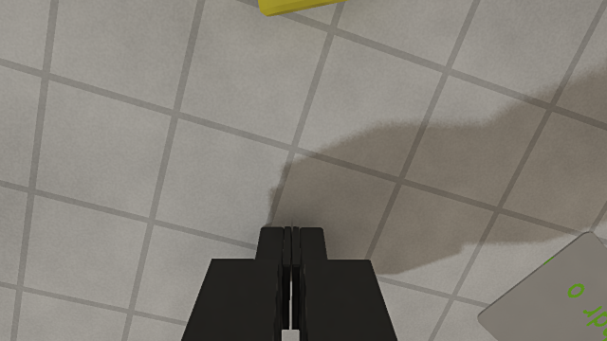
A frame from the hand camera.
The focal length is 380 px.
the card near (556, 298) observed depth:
15.1 centimetres.
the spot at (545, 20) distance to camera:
11.8 centimetres.
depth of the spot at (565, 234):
14.3 centimetres.
